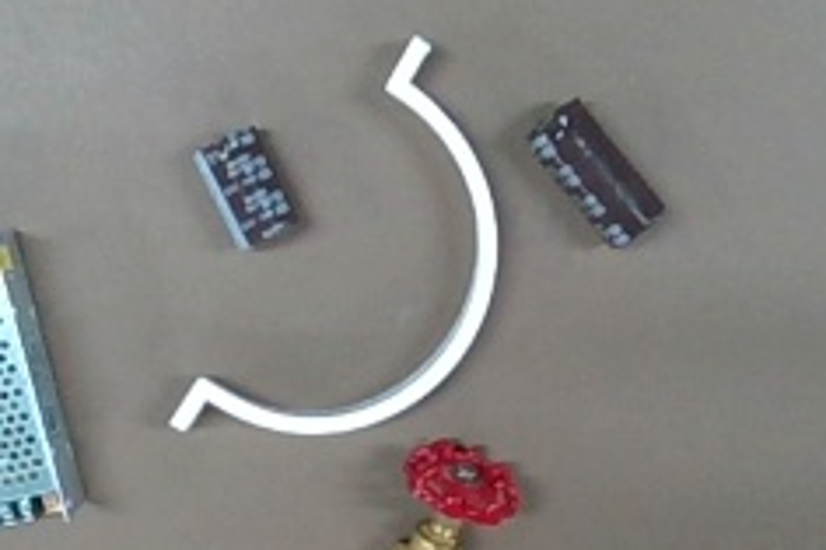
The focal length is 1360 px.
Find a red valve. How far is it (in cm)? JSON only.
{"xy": [467, 485], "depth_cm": 58.7}
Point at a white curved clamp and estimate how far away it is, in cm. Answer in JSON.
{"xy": [404, 92], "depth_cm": 57.0}
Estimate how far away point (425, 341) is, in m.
0.612
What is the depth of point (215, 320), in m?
0.614
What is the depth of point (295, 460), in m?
0.624
